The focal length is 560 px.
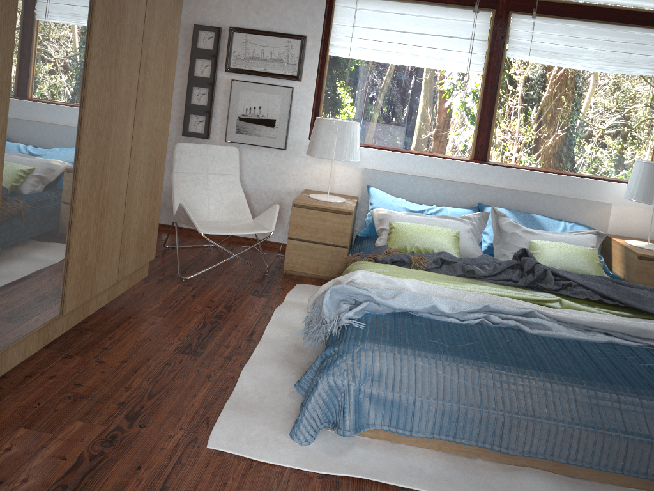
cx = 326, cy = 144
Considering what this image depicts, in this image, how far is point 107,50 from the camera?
90.9 inches

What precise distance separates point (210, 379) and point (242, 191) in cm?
190

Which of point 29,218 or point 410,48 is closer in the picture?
point 29,218

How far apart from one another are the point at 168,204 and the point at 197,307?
5.46 feet

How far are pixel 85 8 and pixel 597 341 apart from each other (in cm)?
259

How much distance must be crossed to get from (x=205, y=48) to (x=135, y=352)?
2575mm

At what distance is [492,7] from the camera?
435 cm

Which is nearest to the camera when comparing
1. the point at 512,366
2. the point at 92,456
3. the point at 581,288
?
the point at 92,456

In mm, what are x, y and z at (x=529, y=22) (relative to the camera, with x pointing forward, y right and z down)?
(4308, 1567, -944)

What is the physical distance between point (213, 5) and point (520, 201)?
9.33 feet

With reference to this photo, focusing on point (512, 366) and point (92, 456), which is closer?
point (92, 456)

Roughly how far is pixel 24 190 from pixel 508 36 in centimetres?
360

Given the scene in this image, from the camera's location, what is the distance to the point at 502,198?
4.26m

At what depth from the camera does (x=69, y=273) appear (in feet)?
7.39

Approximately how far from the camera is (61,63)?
203 cm

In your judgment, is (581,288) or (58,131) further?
(581,288)

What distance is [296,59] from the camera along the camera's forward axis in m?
4.38

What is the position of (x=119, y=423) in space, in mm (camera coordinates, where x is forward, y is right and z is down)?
(1971, -735, 987)

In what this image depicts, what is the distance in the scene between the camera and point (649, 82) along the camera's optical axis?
4258 millimetres

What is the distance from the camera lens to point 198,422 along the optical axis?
2.04m

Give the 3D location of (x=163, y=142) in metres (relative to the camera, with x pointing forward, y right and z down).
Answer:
(3.03, -0.89, -0.01)

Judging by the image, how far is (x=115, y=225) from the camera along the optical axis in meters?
2.60

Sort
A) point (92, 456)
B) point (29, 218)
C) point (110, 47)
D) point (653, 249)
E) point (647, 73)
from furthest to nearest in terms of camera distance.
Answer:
point (647, 73)
point (653, 249)
point (110, 47)
point (29, 218)
point (92, 456)
